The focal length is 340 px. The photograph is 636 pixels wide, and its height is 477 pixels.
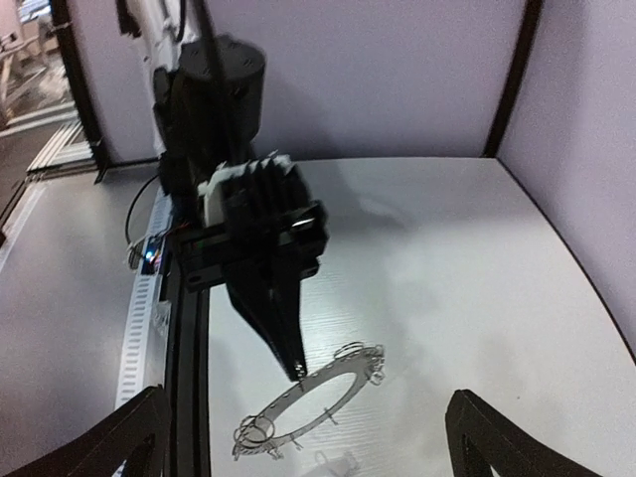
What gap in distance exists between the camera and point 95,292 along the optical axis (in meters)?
0.476

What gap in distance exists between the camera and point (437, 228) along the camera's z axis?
1.993 ft

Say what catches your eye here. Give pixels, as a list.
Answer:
- keyring (338,363)

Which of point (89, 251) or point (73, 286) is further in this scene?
point (89, 251)

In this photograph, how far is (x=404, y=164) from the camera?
2.469 feet

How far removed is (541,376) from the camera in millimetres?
397

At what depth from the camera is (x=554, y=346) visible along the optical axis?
0.429m

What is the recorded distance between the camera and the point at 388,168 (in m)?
0.735

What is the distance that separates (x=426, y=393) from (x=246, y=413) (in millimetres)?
229

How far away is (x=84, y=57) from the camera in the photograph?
0.527m

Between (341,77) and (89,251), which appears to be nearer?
(89,251)

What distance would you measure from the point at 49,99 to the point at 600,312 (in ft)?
14.265

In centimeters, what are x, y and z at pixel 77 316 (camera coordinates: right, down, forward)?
(-36.6, 12.1, 44.2)

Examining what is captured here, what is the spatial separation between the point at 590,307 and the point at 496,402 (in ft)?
1.008

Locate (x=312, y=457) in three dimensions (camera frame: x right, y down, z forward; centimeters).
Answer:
(0.4, 25.1, 33.7)

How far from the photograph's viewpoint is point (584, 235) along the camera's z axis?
564 mm

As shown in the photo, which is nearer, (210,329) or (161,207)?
(210,329)

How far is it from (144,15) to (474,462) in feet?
1.405
